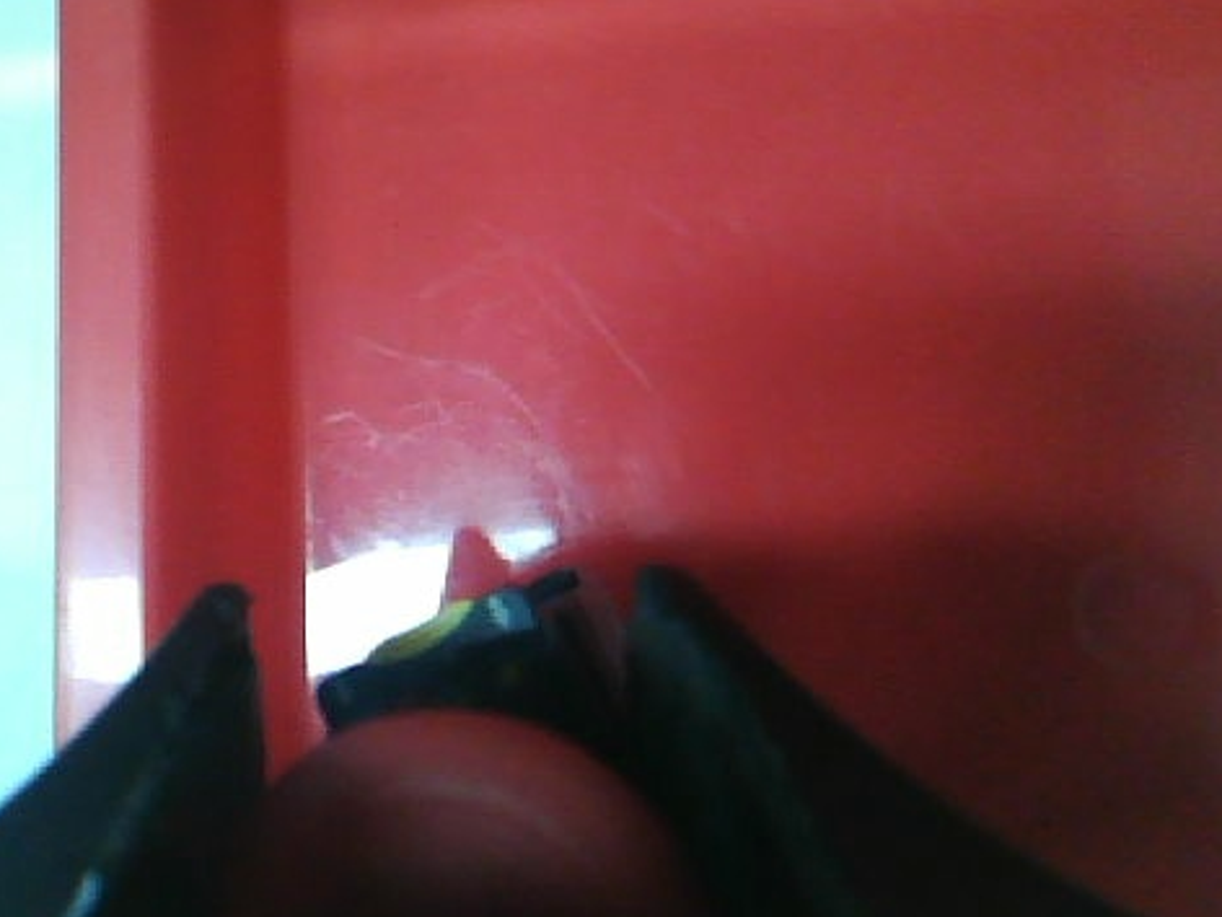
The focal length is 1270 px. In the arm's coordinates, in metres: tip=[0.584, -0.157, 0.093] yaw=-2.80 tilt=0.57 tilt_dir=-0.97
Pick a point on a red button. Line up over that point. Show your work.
Red button: pixel (482, 850)
Going straight down, the gripper lands at: (464, 680)
Offset right in the image ~ 0.005 m
Offset up in the image ~ -0.009 m
Image right, in the arm's axes = (cos(yaw), sin(yaw)) = (cos(-2.80), sin(-2.80)) = (-0.942, -0.335)
Image up, in the arm's axes = (-sin(yaw), cos(yaw)) = (0.335, -0.942)
Move = offset right * image right + offset up * image up = 0.005 * (-0.942, -0.335) + (-0.009) * (0.335, -0.942) = (-0.008, 0.007) m
New position = tip + move = (0.584, -0.157) + (-0.008, 0.007) = (0.576, -0.150) m
Distance to move = sqrt((-0.008)**2 + 0.007**2) = 0.011 m
Lined up to begin with (within 0.02 m)? 0.011 < 0.02, so yes
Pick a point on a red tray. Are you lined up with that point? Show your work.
Red tray: pixel (777, 260)
Going straight down, the gripper lands at: (464, 680)
Offset right in the image ~ 0.037 m
Offset up in the image ~ 0.053 m
Image right, in the arm's axes = (cos(yaw), sin(yaw)) = (cos(-2.80), sin(-2.80)) = (-0.942, -0.335)
Image up, in the arm's axes = (-sin(yaw), cos(yaw)) = (0.335, -0.942)
Move = offset right * image right + offset up * image up = 0.037 * (-0.942, -0.335) + 0.053 * (0.335, -0.942) = (-0.017, -0.062) m
New position = tip + move = (0.584, -0.157) + (-0.017, -0.062) = (0.567, -0.219) m
Distance to move = sqrt((-0.017)**2 + (-0.062)**2) = 0.064 m
Lined up (within 0.02 m)? 0.064 >= 0.02, so no
